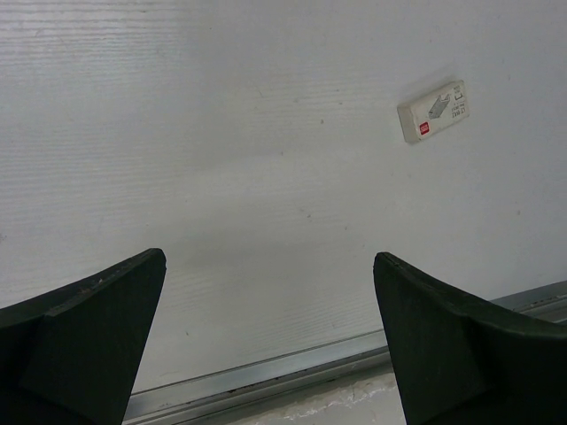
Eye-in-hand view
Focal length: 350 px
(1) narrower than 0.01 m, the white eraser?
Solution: no
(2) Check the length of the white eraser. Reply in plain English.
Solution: In the real world, the longest dimension of the white eraser is about 0.057 m.
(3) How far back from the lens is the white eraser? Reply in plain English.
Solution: The camera sees the white eraser at a depth of 0.271 m.
